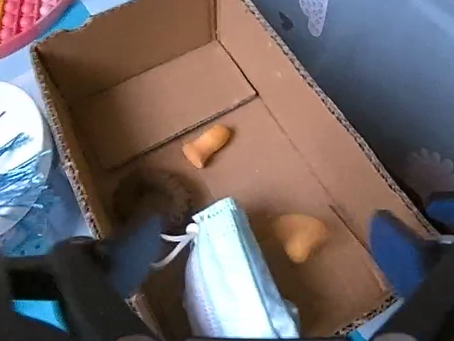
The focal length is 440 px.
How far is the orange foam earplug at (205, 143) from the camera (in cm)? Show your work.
Actual size: about 3.3 cm
Endpoints: (188, 161), (224, 125)
Apparent size = sqrt((224 - 188)^2 + (161 - 125)^2) = 51 px
Distance = focal length * actual size / apparent size = 440 * 3.3 / 51 = 28.5 cm
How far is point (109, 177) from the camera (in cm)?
26.5
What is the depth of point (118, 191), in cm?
25.4
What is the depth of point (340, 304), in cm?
23.1
